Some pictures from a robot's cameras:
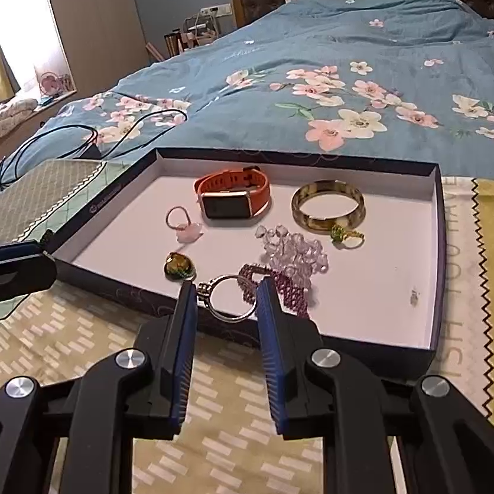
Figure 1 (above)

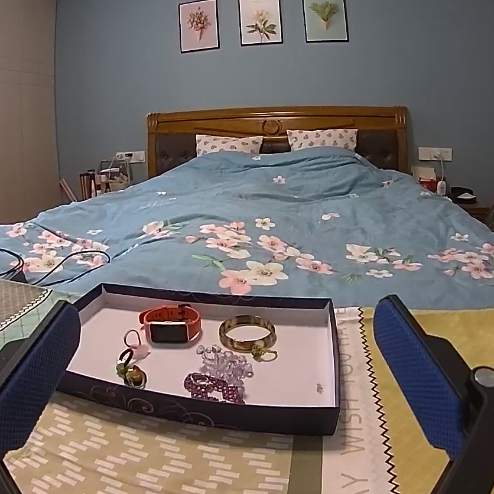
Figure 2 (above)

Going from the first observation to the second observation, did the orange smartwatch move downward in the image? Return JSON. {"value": "yes"}
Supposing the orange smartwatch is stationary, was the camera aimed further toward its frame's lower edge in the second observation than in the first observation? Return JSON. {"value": "no"}
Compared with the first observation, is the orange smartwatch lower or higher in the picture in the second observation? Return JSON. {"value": "lower"}
